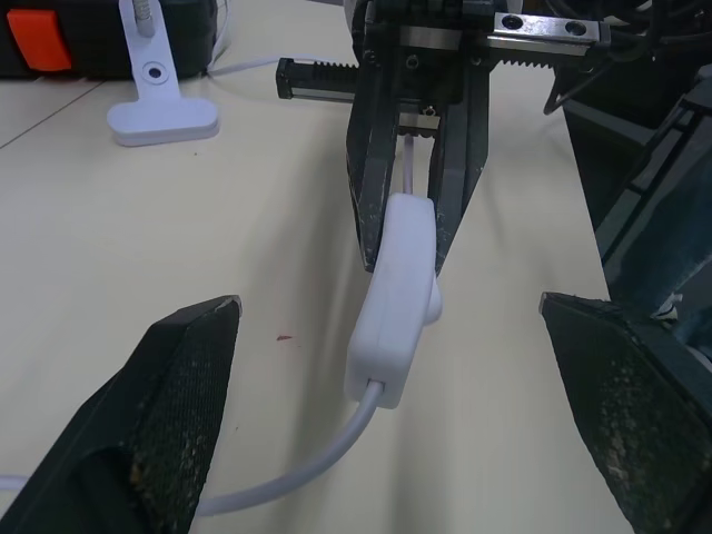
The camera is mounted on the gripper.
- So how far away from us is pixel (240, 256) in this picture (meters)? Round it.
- Its depth is about 0.24 meters.
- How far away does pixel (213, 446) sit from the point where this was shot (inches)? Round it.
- The depth is 3 inches.
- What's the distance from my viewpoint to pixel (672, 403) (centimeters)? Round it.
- It's about 6 centimeters away.
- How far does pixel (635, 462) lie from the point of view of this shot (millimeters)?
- It's roughly 69 millimeters from the lens.
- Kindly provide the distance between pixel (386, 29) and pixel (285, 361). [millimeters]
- roughly 139 millimeters
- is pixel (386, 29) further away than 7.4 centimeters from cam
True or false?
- true
